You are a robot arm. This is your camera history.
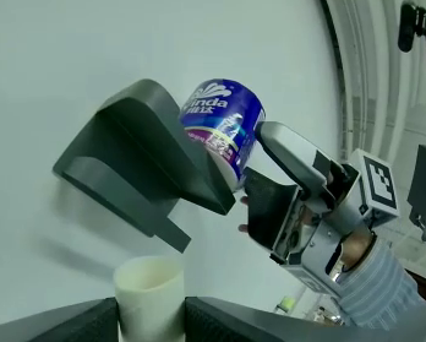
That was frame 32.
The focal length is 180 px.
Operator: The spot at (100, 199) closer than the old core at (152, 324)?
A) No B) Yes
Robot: A)
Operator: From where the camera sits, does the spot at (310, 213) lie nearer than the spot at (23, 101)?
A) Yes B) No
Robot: B)
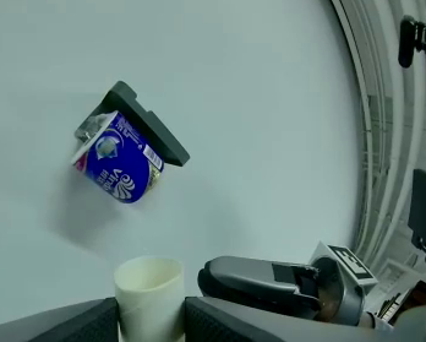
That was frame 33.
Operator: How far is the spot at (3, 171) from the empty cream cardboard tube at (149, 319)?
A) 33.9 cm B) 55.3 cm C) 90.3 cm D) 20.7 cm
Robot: A)
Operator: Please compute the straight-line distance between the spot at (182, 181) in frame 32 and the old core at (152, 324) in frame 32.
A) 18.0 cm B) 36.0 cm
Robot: A)
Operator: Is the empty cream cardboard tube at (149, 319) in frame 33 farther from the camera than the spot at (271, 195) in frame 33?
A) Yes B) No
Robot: B)
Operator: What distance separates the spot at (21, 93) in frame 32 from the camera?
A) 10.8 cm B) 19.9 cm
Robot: A)
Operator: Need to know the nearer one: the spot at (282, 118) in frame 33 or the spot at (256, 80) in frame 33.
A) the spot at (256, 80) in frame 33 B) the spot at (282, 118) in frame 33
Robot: A)
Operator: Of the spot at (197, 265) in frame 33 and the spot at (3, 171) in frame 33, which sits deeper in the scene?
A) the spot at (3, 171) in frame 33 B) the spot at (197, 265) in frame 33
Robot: B)
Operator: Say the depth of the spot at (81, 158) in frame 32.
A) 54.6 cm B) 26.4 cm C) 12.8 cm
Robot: C)
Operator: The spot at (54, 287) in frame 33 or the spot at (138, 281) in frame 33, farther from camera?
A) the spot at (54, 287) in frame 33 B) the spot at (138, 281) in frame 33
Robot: A)
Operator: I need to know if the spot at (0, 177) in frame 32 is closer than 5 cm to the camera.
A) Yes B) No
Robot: B)
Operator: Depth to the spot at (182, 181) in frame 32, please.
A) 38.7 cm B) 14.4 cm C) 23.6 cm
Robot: C)
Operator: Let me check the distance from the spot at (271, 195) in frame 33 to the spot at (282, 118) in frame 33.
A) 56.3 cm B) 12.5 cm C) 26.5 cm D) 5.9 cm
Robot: C)
